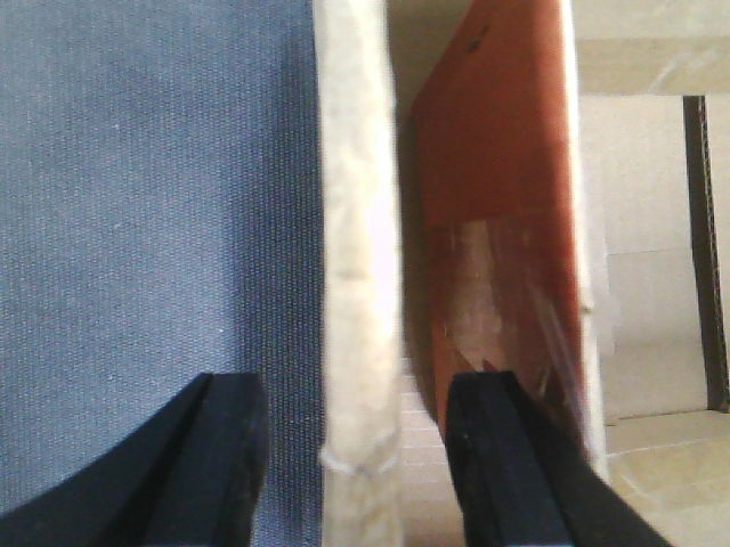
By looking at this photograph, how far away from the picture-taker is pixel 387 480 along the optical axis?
0.282 feet

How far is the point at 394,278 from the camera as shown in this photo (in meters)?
0.087

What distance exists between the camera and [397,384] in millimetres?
87

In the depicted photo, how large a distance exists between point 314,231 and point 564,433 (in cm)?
17.5

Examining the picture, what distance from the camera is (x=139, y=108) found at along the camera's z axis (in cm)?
25.1

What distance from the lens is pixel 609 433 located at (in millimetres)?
255

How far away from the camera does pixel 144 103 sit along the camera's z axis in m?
0.252

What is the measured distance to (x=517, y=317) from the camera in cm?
13.1

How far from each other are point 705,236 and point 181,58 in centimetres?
25.9

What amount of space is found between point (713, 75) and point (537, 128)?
18.1 cm

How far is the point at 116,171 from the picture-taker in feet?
0.821

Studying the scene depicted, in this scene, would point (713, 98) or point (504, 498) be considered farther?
point (713, 98)

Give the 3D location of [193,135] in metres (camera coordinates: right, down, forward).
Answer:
(-0.071, -0.051, 0.252)

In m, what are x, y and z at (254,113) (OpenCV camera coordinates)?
(-0.044, -0.062, 0.256)

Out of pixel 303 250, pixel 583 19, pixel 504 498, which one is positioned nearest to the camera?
pixel 504 498

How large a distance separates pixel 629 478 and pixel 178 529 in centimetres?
20.9

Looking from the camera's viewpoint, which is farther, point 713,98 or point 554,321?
point 713,98

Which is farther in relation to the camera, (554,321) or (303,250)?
(303,250)

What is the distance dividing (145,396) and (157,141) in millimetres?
114

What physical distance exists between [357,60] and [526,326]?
73 mm

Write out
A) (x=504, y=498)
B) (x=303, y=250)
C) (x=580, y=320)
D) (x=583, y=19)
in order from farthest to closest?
(x=303, y=250) → (x=583, y=19) → (x=580, y=320) → (x=504, y=498)

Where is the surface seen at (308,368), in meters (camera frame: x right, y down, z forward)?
(-0.019, 0.054, 0.254)

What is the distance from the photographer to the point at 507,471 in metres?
0.080
